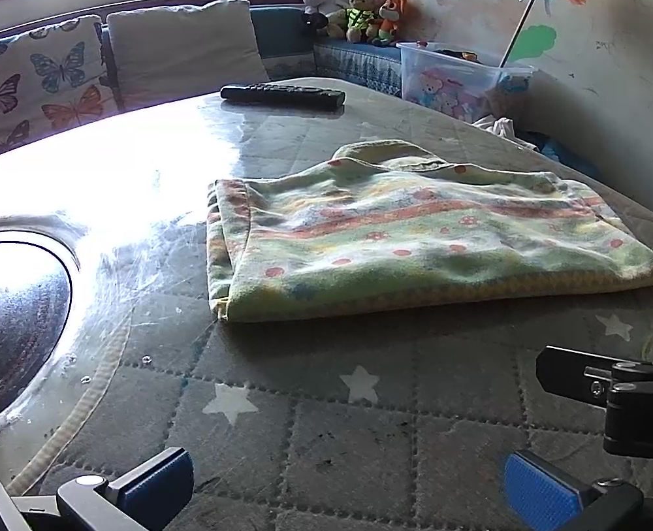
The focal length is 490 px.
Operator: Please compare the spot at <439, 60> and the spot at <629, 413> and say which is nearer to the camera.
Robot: spot at <629, 413>
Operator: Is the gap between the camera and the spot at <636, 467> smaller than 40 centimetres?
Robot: yes
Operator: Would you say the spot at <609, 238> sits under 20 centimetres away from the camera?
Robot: no
